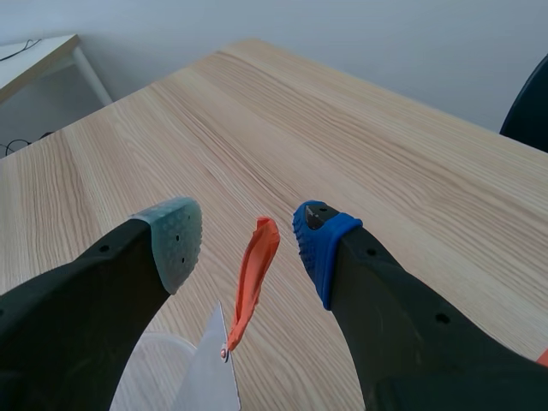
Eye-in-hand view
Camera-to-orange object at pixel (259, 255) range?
That's 10.8 centimetres.
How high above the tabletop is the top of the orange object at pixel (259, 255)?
Its top is 17.4 centimetres up.
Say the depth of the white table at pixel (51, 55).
I'd say 90.1 centimetres.
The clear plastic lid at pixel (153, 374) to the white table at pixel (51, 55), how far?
About 98.9 centimetres apart.
